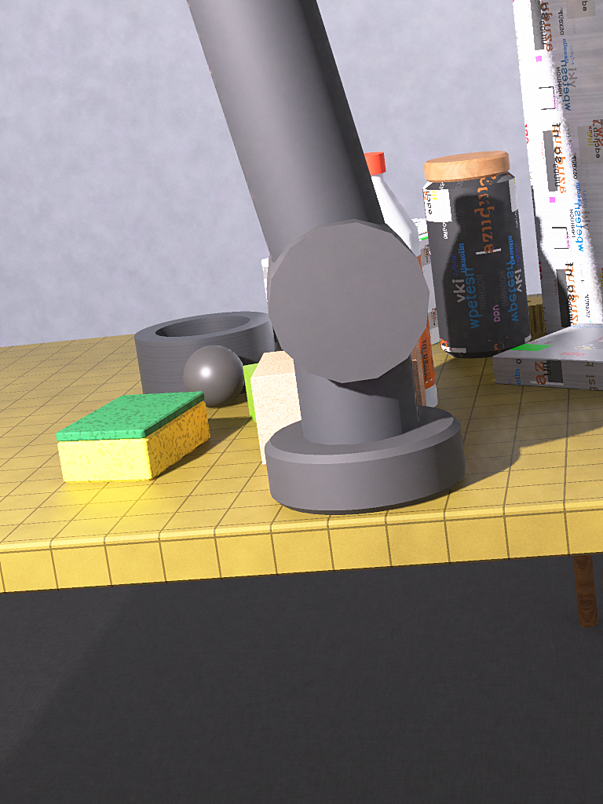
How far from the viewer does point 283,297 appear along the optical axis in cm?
86.5

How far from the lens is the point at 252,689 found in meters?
2.332

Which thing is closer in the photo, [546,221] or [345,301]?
[345,301]

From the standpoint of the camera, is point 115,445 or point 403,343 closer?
point 403,343

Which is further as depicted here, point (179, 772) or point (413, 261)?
point (179, 772)

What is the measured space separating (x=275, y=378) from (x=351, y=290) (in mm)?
150

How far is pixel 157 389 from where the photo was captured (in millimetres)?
1241

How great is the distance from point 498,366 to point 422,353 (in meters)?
0.078

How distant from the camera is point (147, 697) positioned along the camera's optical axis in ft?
7.728

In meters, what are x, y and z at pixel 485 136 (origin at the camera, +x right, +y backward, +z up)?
(0.446, -3.870, 0.643)

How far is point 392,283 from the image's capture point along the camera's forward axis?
0.866 metres

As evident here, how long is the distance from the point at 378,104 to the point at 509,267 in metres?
2.759

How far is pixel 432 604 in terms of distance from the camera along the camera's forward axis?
2.576 m

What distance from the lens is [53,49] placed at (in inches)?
160.94

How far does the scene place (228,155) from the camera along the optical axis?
159.18 inches

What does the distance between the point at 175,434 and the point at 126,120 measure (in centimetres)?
314.8

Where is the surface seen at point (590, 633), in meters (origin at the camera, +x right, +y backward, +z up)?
(0.428, -2.372, -0.343)
